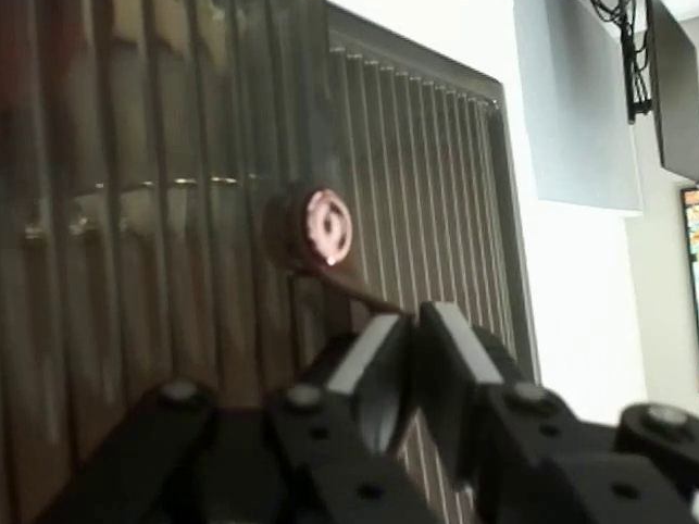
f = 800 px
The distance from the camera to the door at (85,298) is 142 millimetres.
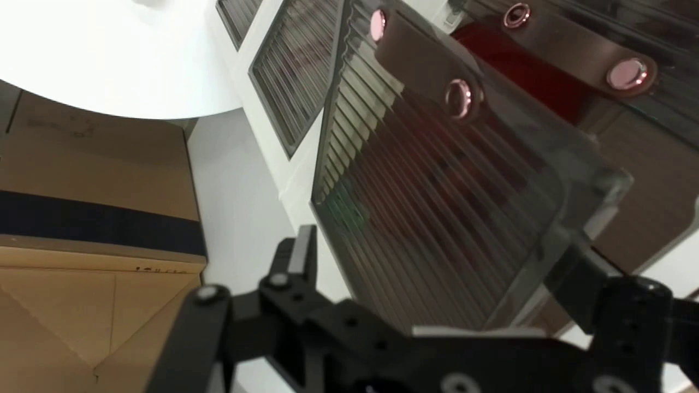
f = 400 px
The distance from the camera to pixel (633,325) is 92 millimetres.
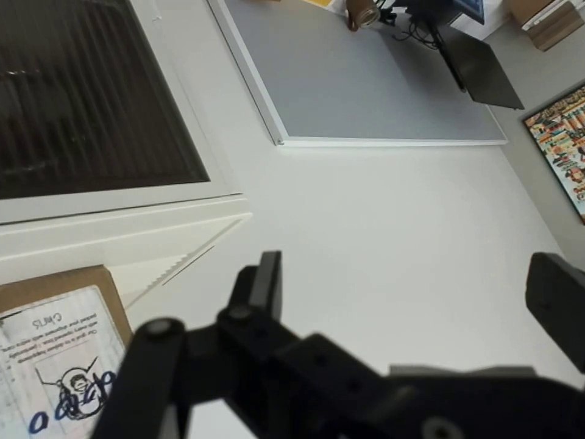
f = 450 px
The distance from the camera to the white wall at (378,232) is 1262 millimetres.
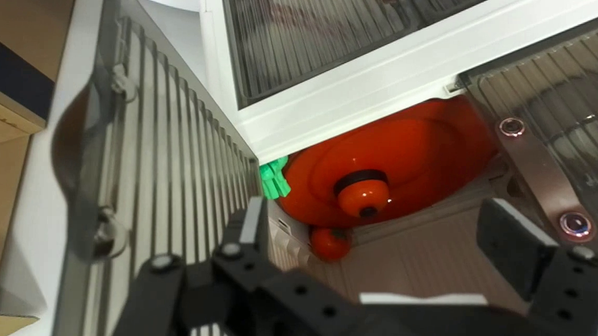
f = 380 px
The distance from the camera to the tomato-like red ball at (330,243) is 548 millimetres.
